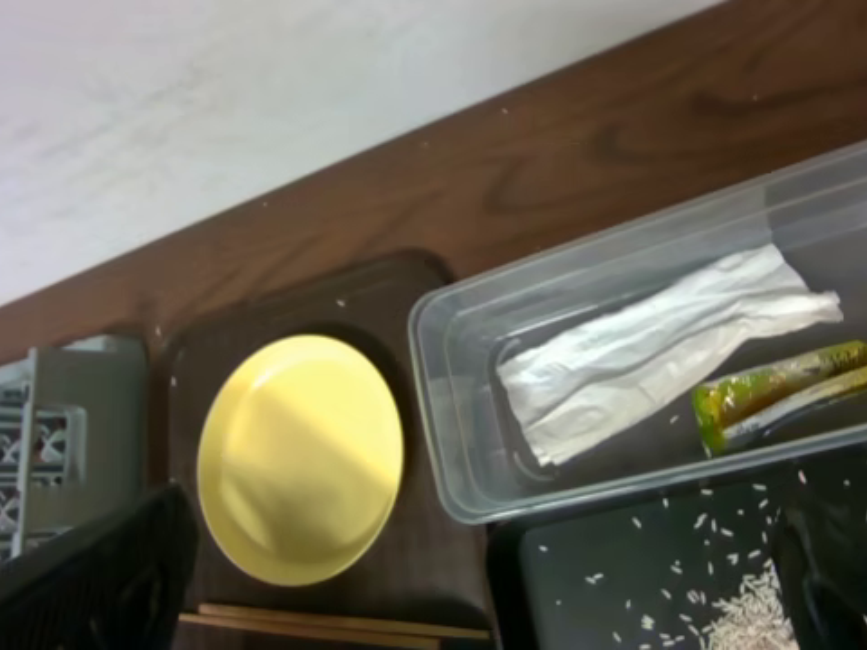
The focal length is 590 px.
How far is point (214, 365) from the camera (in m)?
0.519
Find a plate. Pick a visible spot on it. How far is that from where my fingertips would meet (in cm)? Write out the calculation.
Where the fingertips would meet: at (475, 537), depth ≈ 9.5 cm
Plate: at (298, 452), depth ≈ 46.4 cm
Forward = object depth - fingertip depth = 46.4 - 9.5 = 36.9 cm
Right of the fingertips ≈ -14.1 cm
Down from the fingertips ≈ 6.8 cm
Distance = √(forward² + right² + down²) = √(36.9² + (-14.1)² + 6.8²) = 40.1 cm
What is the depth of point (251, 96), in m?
0.433
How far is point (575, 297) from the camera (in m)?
0.389
